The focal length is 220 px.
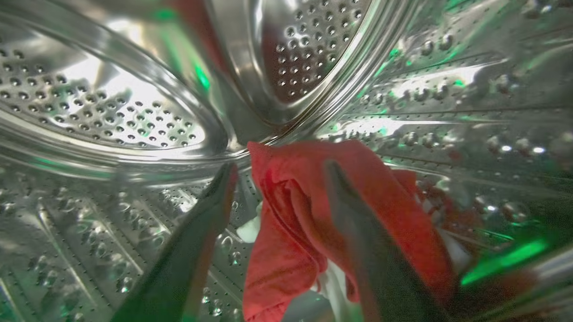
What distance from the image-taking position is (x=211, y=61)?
26.2cm

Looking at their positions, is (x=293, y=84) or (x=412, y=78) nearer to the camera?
(x=412, y=78)

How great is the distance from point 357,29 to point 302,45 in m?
0.07

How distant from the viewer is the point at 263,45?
26.9cm

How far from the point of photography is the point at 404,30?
25.3 centimetres

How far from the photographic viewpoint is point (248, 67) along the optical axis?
0.922ft

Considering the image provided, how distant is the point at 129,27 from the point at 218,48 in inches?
3.49

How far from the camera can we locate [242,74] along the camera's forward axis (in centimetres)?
28.4

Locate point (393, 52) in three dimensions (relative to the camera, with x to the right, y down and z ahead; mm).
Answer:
(132, -125, 265)

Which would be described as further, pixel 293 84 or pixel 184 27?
pixel 293 84

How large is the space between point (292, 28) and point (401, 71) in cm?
13.9

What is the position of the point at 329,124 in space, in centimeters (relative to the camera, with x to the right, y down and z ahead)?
(6.4, -4.5, 31.7)

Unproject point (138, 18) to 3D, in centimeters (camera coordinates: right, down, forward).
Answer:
(-14.4, -13.7, 21.4)

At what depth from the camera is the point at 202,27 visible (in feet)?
0.77

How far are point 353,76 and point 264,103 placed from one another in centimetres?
12.7

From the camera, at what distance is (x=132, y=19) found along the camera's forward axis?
8.39 inches

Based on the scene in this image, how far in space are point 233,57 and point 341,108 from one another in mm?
157

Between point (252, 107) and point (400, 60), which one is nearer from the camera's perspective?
point (400, 60)

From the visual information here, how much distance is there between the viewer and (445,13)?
0.716 ft

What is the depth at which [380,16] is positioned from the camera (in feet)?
0.85

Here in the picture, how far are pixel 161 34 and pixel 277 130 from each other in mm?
186
